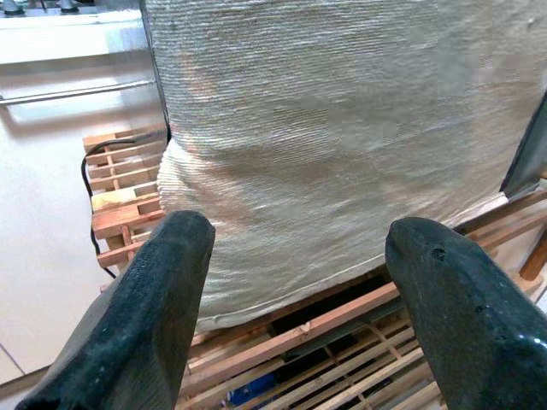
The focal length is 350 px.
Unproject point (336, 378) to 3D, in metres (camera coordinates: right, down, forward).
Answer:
(0.089, 0.247, 0.484)

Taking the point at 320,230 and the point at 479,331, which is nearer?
the point at 479,331

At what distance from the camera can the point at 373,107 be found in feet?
0.712

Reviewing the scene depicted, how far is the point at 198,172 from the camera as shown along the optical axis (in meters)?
0.196

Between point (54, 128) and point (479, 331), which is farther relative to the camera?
point (54, 128)

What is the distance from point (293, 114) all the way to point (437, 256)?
0.138 meters

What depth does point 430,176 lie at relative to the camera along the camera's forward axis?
0.287 meters

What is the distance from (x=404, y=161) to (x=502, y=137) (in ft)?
0.418

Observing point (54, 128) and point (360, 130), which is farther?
point (54, 128)

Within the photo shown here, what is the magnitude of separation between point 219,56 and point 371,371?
0.478m

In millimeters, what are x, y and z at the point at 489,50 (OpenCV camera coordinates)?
(156, -113, 242)

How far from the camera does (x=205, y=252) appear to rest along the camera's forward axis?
9.8 centimetres

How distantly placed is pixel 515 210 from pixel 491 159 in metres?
0.164

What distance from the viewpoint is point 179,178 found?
19.9 cm

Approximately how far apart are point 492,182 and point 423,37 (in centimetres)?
21.1

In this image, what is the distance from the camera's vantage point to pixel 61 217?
65.2cm

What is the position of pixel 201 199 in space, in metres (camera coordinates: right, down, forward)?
(-0.044, -0.004, 0.204)

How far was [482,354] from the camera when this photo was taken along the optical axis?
0.061 metres

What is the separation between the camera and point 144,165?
1.756 feet

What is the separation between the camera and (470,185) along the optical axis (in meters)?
0.328

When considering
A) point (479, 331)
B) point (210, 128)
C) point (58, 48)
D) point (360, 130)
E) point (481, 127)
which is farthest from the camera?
point (58, 48)

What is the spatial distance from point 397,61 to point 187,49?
12.8cm

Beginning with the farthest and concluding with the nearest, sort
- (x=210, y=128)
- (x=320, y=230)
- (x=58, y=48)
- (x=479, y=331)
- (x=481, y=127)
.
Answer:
1. (x=58, y=48)
2. (x=481, y=127)
3. (x=320, y=230)
4. (x=210, y=128)
5. (x=479, y=331)
